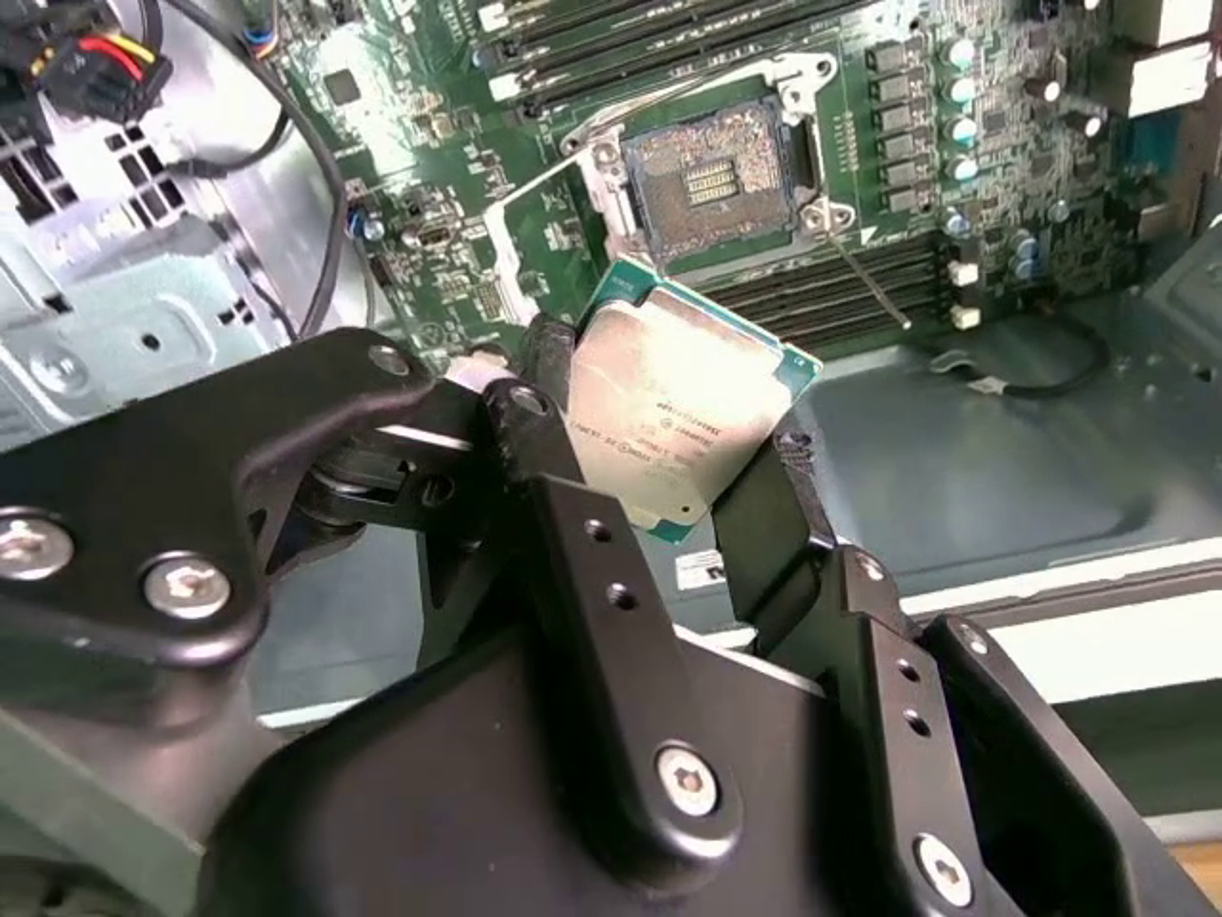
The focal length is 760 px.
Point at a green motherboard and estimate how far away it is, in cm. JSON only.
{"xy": [736, 144], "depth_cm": 28.1}
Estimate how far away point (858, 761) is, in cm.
8.0
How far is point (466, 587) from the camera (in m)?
0.099
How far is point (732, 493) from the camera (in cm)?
15.6
